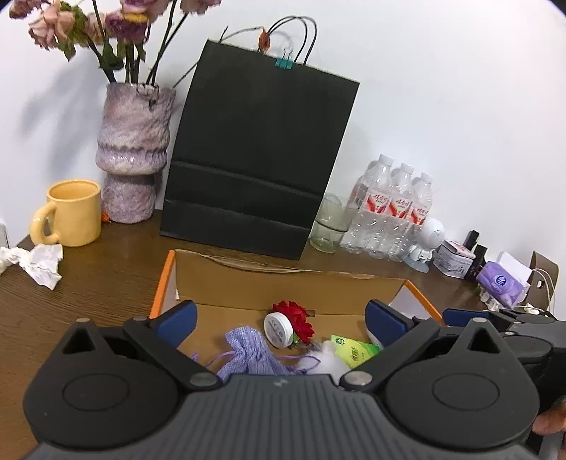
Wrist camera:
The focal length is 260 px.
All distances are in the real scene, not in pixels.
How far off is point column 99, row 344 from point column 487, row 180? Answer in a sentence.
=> Between point column 487, row 180 and point column 99, row 344, the distance is 898 millimeters.
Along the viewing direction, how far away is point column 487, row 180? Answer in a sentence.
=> In camera coordinates, point column 487, row 180 has a depth of 607 millimeters.
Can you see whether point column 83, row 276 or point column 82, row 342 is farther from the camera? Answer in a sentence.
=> Between point column 83, row 276 and point column 82, row 342, the one lying at greater depth is point column 83, row 276.
